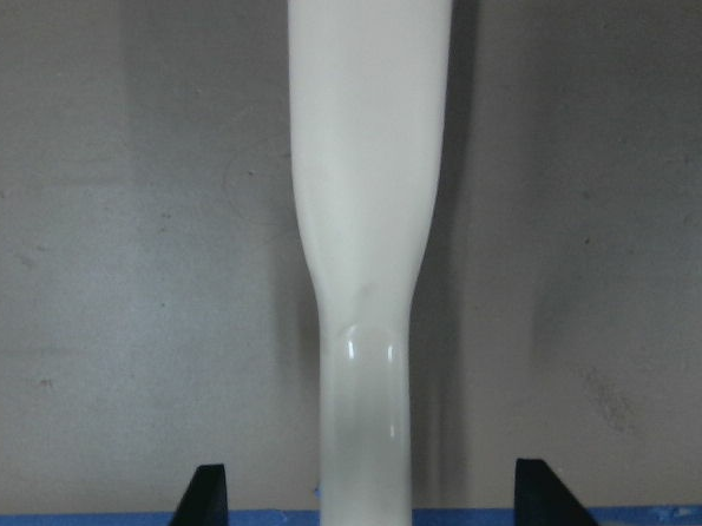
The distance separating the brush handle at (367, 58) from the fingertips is 0.114 m.
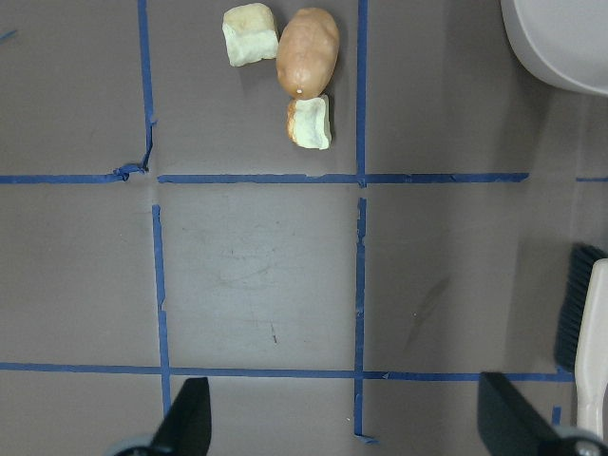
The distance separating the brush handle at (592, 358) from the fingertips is 0.419 m.
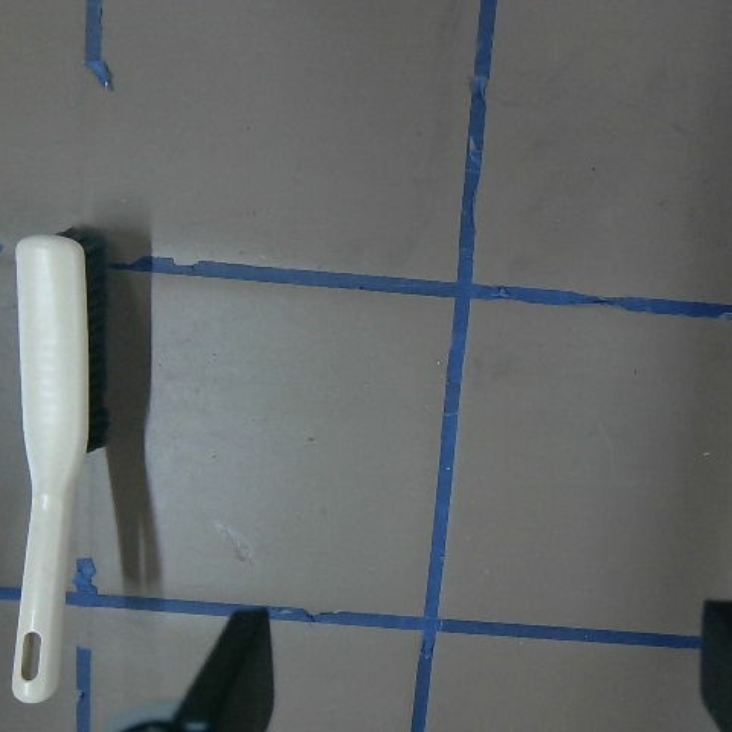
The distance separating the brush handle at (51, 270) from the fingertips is 0.357 m.
